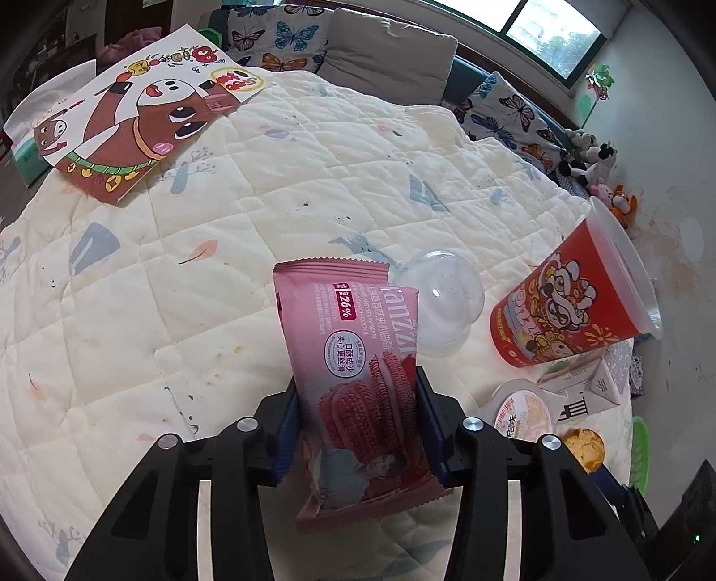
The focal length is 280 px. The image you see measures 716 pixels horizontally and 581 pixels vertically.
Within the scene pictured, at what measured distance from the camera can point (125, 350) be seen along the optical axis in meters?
0.11

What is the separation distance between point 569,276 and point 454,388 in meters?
0.10

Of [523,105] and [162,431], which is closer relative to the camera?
[162,431]

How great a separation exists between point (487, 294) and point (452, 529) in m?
0.17

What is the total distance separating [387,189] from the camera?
0.711ft

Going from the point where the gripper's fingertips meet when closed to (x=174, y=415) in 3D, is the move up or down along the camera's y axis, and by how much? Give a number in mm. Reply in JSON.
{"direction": "down", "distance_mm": 22}

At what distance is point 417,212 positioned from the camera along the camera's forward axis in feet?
0.71

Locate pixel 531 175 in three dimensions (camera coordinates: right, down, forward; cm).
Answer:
(27.0, -20.0, 33.0)

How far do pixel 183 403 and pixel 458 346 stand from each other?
16.6 centimetres

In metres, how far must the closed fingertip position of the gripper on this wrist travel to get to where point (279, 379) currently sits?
0.04

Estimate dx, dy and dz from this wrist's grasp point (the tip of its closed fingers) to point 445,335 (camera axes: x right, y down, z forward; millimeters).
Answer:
(55, -15, 34)

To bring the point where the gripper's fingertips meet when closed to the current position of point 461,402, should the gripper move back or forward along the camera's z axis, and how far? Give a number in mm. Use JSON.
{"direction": "forward", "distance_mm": 23}

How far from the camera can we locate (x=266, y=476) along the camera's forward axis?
0.206 ft

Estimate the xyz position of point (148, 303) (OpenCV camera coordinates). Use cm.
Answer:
(-12.2, 0.0, 12.8)

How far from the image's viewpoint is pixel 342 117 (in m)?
0.26

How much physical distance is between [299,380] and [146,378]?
9.3cm

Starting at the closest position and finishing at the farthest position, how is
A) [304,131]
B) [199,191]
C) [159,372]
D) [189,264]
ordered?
[159,372], [189,264], [199,191], [304,131]

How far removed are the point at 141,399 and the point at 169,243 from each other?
3.92 inches

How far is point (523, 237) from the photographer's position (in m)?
0.26

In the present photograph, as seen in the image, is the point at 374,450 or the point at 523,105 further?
the point at 523,105

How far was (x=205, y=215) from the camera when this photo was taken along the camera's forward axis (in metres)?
0.16

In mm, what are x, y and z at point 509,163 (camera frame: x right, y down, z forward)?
(223, -207, 322)

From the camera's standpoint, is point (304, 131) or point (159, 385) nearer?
point (159, 385)

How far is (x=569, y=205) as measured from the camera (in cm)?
35.0

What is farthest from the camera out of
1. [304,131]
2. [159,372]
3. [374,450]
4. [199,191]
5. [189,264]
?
[304,131]

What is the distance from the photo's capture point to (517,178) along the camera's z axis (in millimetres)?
313

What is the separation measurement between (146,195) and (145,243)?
0.165 ft
